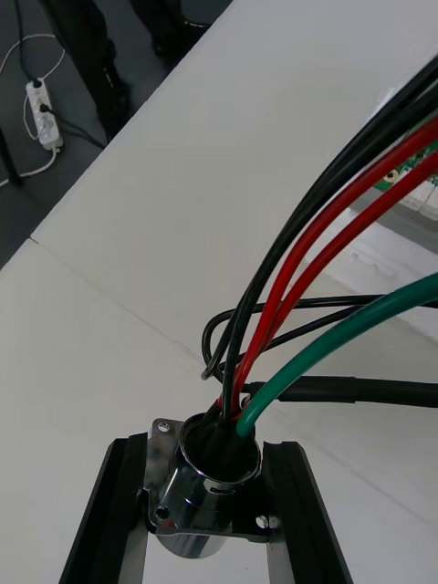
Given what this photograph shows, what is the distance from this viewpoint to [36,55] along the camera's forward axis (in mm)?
1474

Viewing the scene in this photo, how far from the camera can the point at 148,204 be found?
1.295 feet

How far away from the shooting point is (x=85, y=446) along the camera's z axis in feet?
1.06

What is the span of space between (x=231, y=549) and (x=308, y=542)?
0.27m

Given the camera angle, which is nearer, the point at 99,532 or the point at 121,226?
the point at 99,532

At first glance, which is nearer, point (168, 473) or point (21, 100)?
point (168, 473)

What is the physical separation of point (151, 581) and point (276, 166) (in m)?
0.41

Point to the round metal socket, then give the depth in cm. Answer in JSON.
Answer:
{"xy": [203, 492], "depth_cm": 8.8}

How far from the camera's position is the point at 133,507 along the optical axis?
0.07 m

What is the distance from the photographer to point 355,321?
0.220 feet

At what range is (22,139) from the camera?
1.36 m

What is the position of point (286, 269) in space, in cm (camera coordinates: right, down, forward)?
(1.5, -0.4, 7.6)

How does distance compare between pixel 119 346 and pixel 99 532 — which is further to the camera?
pixel 119 346

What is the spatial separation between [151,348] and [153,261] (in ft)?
0.30

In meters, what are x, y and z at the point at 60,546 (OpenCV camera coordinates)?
(-0.132, 0.218, 0.301)

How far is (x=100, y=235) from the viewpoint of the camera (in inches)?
15.31

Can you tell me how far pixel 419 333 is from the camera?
1.058 feet

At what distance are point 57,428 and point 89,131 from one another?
128.3 centimetres
